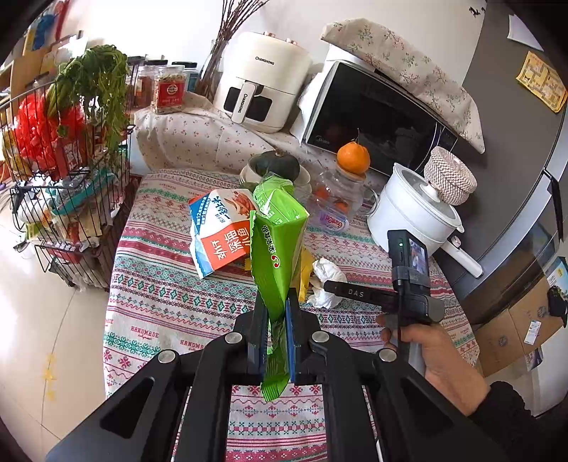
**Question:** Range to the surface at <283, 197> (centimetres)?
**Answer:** 13

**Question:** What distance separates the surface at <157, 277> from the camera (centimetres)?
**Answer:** 30

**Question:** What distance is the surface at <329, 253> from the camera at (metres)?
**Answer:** 0.47

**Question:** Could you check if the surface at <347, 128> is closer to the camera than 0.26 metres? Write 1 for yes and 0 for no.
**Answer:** 0

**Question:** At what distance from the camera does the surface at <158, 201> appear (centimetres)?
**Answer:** 40

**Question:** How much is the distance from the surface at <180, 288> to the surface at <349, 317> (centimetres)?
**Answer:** 29

